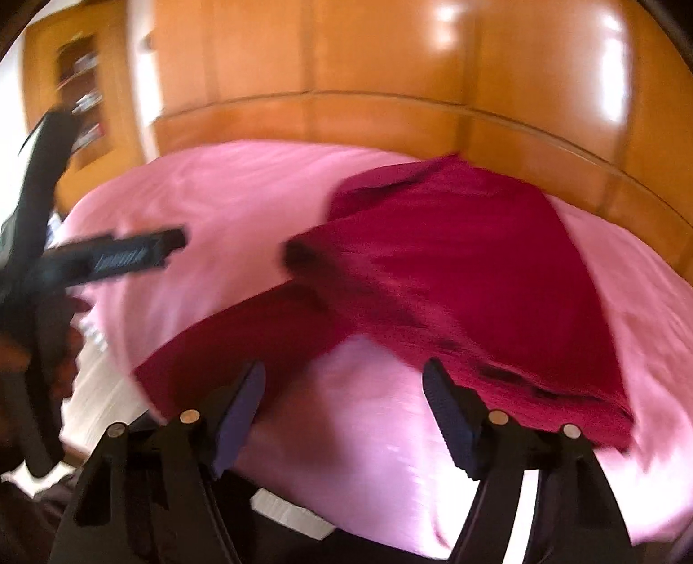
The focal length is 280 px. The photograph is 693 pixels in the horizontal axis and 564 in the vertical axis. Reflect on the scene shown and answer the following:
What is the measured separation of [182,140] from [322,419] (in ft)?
4.059

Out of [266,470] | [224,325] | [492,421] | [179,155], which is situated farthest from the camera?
[179,155]

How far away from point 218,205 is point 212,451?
16.59 inches

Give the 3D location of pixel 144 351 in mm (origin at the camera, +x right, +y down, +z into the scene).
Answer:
(-193, 65, 209)

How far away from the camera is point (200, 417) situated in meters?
0.069

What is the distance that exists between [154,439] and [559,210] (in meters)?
0.663

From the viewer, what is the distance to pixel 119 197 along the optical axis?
0.501m

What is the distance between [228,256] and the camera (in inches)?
12.03

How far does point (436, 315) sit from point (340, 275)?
0.245ft

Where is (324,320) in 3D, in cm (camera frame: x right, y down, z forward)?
(-1.6, 2.8, 20.4)

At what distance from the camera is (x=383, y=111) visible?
597 millimetres

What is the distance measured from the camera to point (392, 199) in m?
0.311

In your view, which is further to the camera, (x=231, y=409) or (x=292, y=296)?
(x=292, y=296)

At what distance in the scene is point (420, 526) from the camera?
0.122 m

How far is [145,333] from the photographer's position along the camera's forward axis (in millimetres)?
225

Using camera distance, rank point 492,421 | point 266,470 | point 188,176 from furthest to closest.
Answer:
point 188,176 > point 266,470 > point 492,421

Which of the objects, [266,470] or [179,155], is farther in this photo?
[179,155]

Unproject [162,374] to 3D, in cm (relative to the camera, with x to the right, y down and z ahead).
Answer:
(-11.8, 5.8, 14.3)

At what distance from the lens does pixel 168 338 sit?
0.726ft

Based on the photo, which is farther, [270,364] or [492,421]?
[270,364]

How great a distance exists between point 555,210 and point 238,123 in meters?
0.922

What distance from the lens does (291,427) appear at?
164 mm

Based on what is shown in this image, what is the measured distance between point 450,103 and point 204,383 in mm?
684
